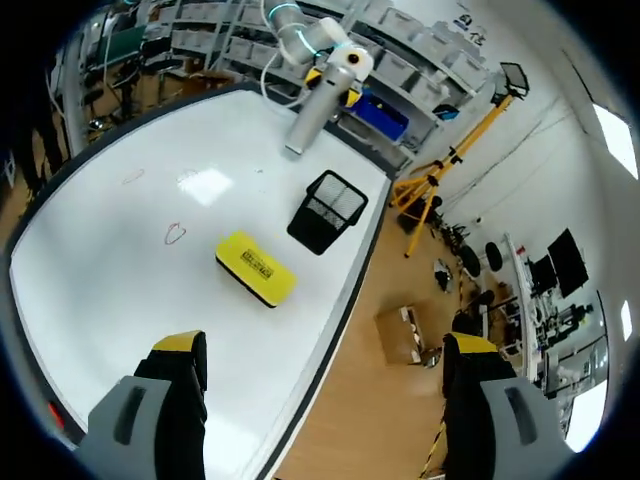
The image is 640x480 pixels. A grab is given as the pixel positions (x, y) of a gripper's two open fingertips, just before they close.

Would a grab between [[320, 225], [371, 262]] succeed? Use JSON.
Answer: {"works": false, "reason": "slips"}

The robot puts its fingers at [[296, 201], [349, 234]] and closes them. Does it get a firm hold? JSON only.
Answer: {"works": true}

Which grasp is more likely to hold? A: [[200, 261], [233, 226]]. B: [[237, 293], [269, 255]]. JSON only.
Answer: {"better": "B", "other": "slips"}

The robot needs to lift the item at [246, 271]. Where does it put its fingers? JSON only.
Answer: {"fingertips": [[240, 301], [277, 256]]}

